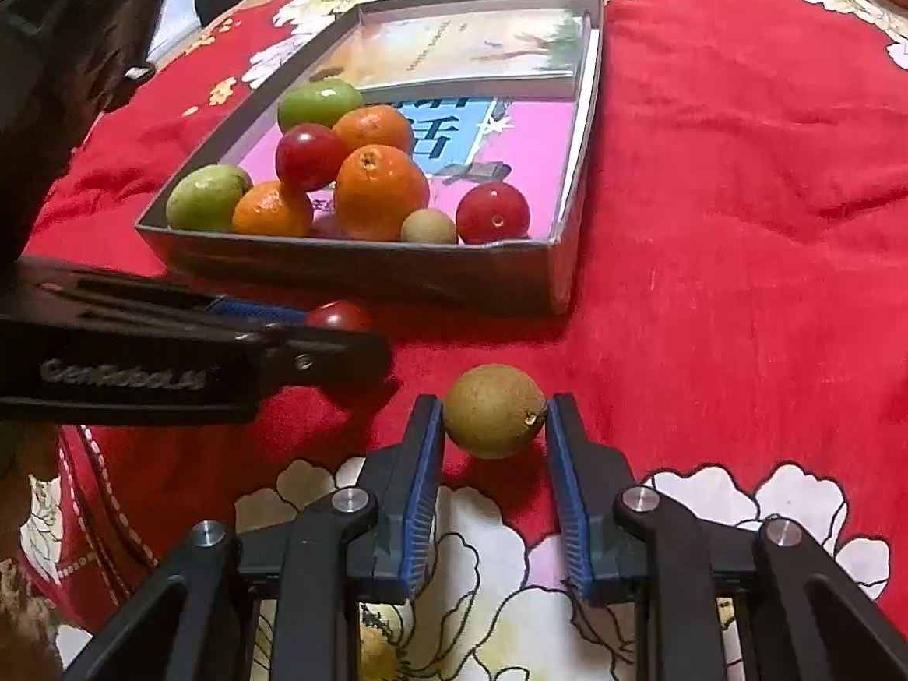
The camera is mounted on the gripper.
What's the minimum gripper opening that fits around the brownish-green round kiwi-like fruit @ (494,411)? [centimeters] Around 2.4 cm.
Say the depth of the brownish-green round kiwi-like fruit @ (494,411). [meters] Around 0.110 m.
